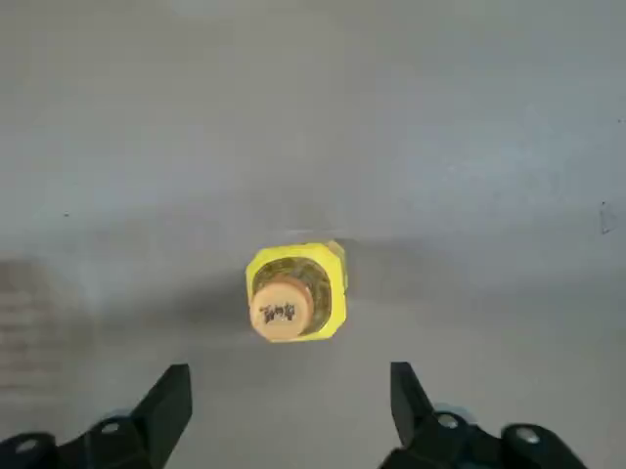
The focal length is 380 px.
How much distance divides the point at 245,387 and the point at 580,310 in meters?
0.35

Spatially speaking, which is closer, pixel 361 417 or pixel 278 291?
pixel 278 291

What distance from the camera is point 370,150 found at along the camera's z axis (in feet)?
1.29

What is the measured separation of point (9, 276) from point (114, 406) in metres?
0.19

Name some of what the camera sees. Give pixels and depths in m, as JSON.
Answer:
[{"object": "cap", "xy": [282, 309], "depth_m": 0.183}]

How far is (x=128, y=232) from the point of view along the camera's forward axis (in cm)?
41.9

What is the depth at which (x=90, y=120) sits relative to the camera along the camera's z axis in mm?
423

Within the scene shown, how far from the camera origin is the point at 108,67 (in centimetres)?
42.1

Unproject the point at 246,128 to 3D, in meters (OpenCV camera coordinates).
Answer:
(-0.072, -0.115, 0.405)

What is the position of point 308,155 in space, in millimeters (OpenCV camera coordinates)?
(-6, -85, 398)

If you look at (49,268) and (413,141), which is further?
(49,268)

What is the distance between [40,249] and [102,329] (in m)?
0.12

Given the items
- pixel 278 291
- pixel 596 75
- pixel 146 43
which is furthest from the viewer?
pixel 146 43

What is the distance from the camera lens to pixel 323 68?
0.40 meters

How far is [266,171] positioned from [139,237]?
0.16 m

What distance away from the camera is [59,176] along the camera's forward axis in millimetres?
427

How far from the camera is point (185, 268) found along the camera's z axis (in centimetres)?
41.2

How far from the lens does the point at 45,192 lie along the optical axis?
0.43 m
